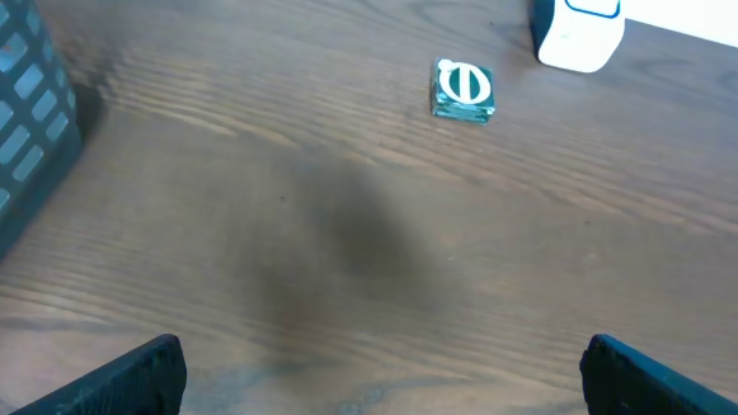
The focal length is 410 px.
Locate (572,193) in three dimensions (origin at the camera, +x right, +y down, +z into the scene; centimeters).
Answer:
(21.0, -1.4, 41.9)

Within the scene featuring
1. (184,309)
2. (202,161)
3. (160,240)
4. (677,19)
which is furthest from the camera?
(677,19)

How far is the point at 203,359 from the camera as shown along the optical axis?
0.960 ft

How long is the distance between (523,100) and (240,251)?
35.0 centimetres

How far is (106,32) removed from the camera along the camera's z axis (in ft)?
1.363

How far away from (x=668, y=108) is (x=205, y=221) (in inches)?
21.97

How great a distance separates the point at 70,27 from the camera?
410mm

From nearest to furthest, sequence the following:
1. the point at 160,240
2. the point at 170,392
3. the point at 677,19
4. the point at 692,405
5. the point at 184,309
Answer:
the point at 692,405 → the point at 170,392 → the point at 184,309 → the point at 160,240 → the point at 677,19

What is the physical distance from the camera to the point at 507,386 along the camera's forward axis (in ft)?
1.042

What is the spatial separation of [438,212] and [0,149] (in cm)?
31.9

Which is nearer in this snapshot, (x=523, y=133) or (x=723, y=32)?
(x=523, y=133)

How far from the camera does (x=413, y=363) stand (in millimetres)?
314

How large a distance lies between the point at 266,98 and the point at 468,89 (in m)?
0.207

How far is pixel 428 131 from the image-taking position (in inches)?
16.72

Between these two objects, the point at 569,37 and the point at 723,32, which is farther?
the point at 723,32

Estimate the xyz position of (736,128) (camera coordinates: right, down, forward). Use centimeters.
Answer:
(47.2, -10.1, 51.3)

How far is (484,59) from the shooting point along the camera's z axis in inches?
19.38

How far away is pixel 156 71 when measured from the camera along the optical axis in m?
0.403

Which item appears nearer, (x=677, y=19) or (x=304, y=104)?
(x=304, y=104)

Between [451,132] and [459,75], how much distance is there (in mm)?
63

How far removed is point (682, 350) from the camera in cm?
35.7

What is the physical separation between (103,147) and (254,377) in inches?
9.18

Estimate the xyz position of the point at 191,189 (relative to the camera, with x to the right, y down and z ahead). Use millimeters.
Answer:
(-150, -15, 352)
